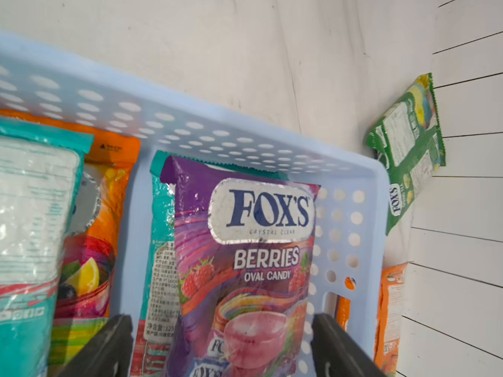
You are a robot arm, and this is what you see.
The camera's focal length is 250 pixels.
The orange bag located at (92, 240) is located 89 mm from the end effector's fingertips.
